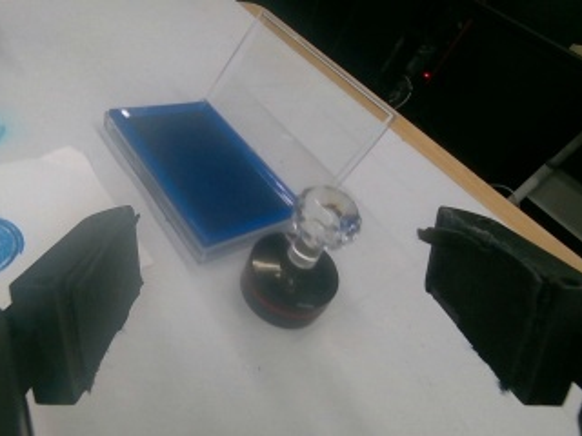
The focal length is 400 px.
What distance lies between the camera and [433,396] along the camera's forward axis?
0.745 ft

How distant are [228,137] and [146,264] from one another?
5.14 inches

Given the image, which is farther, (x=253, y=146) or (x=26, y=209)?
(x=253, y=146)

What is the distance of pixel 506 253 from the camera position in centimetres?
7.9

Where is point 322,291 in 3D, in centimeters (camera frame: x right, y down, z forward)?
(1.6, 3.9, 21.3)

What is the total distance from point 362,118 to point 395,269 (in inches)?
4.30

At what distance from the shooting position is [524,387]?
76mm

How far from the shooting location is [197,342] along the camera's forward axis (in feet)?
0.629

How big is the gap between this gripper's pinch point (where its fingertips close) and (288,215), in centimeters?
15.0

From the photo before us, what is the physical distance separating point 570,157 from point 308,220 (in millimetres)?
1632

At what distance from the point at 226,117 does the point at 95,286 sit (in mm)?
276

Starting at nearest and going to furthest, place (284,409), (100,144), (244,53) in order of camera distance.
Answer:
(284,409) → (100,144) → (244,53)

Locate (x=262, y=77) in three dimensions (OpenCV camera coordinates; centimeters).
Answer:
(-2.3, -11.0, 30.7)

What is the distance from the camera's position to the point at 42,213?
8.14 inches

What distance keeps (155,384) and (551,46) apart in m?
1.187

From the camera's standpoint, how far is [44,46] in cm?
31.8

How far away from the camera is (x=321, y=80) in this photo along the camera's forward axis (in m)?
0.281

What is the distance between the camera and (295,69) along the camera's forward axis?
0.955ft

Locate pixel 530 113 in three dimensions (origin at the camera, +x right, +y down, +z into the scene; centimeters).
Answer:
(89.6, -39.5, 157.9)

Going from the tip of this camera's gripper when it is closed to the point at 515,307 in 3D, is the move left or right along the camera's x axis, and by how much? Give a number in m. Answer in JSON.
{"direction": "right", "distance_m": 0.044}

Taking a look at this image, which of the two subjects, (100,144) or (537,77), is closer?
(100,144)

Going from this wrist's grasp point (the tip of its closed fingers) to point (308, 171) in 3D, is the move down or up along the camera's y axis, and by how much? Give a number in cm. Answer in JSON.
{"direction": "up", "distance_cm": 4.5}

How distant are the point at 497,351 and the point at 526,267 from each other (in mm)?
19

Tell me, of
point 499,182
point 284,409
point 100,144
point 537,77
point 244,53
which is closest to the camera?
point 284,409

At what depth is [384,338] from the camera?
0.795 ft

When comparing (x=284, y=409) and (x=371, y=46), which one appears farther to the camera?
(x=371, y=46)

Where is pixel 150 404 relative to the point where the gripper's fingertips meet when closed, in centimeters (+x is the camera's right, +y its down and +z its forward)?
(-5.8, 7.2, 5.1)
